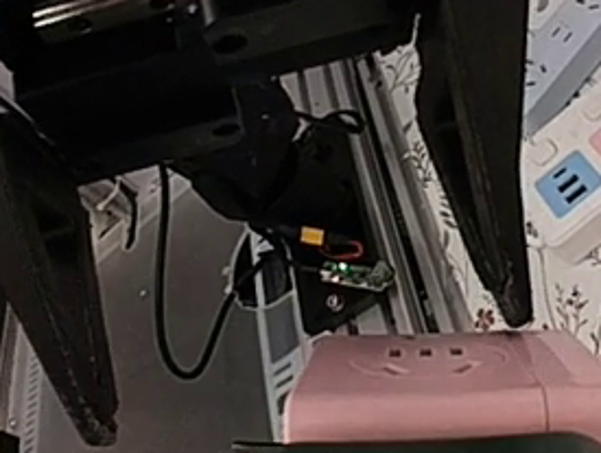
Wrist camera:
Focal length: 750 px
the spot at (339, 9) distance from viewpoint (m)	0.157
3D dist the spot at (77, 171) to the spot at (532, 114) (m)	0.338
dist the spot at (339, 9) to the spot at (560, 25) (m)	0.366
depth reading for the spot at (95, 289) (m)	0.187
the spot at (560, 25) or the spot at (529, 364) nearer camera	spot at (529, 364)
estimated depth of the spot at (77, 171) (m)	0.199
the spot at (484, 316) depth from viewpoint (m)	0.443
